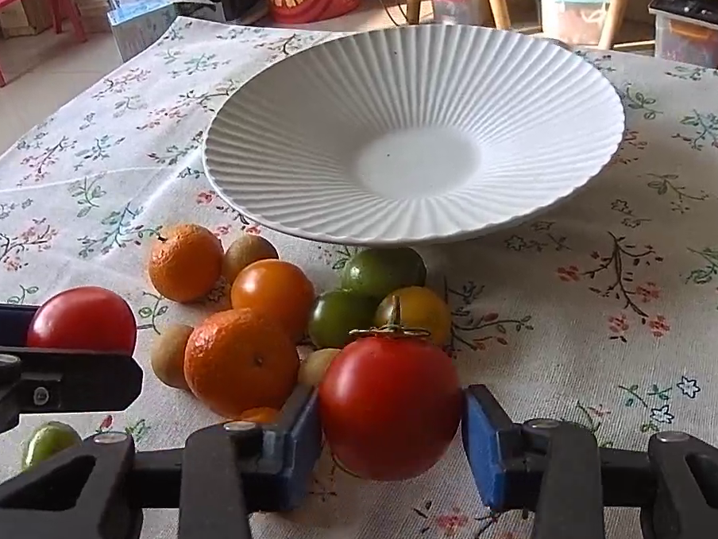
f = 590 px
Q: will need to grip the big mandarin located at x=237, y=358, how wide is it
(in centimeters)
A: It's about 4.1 cm across.
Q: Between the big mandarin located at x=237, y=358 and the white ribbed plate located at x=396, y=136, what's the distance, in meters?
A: 0.180 m
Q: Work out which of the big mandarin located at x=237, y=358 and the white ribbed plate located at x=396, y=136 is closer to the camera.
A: It's the big mandarin.
